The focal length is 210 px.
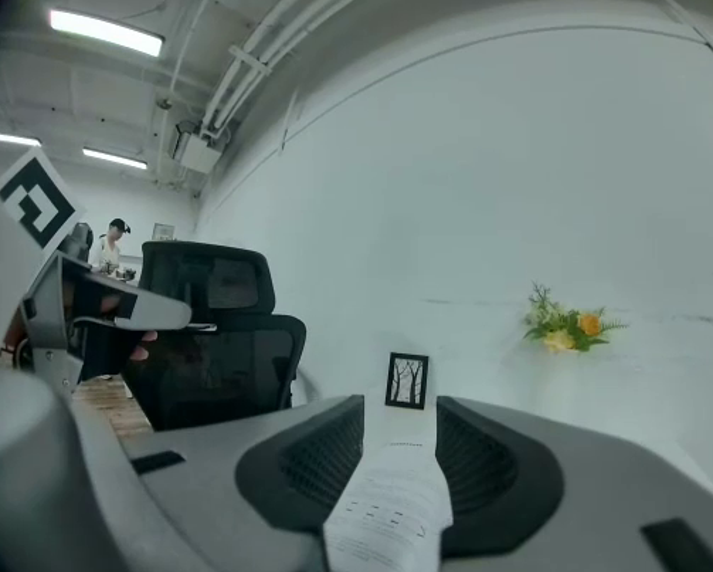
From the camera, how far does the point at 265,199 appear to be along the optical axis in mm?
1536

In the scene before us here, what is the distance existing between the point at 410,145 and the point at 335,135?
554 mm

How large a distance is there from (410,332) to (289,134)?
1717 millimetres

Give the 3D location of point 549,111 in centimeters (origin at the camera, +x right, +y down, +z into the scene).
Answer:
(53.4, -52.4, 36.4)

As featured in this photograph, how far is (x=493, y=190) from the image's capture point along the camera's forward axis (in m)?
0.485

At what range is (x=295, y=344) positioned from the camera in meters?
0.574

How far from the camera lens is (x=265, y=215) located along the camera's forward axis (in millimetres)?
1482

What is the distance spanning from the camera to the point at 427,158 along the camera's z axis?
0.642 meters

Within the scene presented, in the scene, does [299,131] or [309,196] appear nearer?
[309,196]

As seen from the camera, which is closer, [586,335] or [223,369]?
[586,335]

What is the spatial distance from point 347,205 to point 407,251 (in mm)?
381

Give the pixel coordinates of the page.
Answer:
[391,520]

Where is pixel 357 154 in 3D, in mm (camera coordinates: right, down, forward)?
(-9, -596, 888)

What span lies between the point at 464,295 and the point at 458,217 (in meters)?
0.227

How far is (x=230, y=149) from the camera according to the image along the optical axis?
2980 millimetres

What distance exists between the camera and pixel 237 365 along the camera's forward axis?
513 mm

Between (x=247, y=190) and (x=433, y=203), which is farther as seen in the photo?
(x=247, y=190)

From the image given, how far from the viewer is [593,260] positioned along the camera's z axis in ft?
1.009
